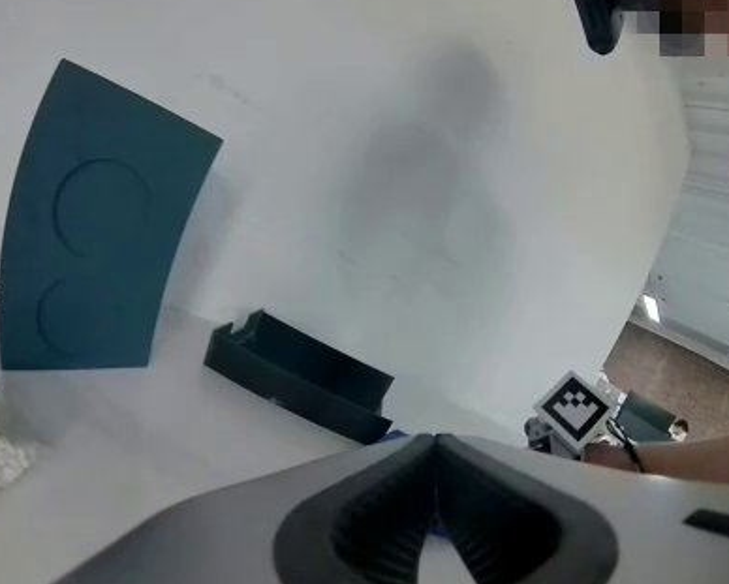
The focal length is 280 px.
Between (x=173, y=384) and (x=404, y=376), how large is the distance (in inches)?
18.21

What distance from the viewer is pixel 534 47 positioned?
0.439m

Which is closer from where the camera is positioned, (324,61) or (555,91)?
(324,61)

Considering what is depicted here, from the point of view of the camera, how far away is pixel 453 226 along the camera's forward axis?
1.753 feet

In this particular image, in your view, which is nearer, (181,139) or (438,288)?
(181,139)

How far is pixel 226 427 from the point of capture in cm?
26.3

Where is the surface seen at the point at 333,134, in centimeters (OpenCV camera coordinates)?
(-5.3, -23.5, 40.2)

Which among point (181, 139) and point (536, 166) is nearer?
point (181, 139)

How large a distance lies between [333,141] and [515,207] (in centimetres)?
42.8

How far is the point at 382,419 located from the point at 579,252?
2.763 ft

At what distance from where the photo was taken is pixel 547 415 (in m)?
0.224

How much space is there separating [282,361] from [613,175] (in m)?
1.110

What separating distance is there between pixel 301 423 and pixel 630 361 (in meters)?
5.348

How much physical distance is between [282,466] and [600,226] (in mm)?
1084

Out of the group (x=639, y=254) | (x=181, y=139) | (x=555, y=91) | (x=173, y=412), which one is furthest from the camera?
(x=639, y=254)

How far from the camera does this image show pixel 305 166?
0.407 metres

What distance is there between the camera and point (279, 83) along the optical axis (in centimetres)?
35.1

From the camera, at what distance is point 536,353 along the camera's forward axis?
2.729ft

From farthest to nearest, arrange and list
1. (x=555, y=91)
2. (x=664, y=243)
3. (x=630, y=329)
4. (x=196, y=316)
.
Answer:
(x=630, y=329), (x=664, y=243), (x=555, y=91), (x=196, y=316)

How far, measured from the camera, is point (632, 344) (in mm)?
3369

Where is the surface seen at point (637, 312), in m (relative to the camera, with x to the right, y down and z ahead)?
(4.427, 0.330, 3.315)

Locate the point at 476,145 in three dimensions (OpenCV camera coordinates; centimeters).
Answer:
(20.6, -28.9, 48.6)

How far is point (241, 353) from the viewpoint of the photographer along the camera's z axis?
32.4cm
